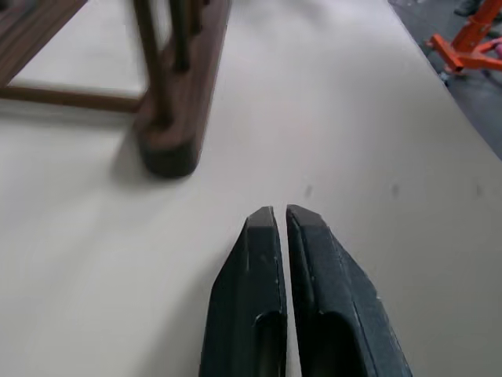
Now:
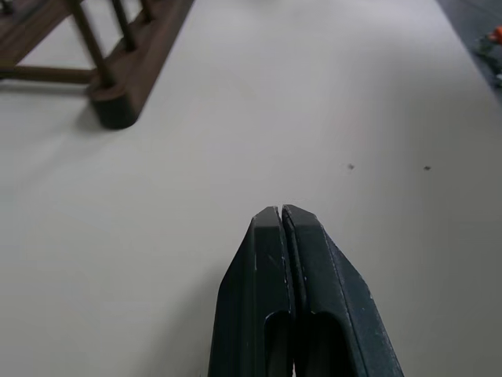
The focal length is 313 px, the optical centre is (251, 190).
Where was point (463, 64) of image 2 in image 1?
[421, 73]
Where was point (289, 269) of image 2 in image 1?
on the gripper
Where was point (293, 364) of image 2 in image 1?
on the gripper
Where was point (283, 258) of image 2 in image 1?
on the gripper
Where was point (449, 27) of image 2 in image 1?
[402, 32]
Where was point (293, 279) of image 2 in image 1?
on the gripper
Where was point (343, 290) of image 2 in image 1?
on the gripper
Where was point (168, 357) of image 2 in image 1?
out of view
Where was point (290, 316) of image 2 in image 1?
on the gripper
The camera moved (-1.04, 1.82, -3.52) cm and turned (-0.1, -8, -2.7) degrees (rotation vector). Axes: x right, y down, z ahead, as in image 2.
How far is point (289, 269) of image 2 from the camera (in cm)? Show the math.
Same point in image 1: it moves with the camera, so can't triangulate
Depth ≈ 6.9 cm
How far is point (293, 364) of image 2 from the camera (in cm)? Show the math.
Same point in image 1: it moves with the camera, so can't triangulate
Depth ≈ 6.8 cm
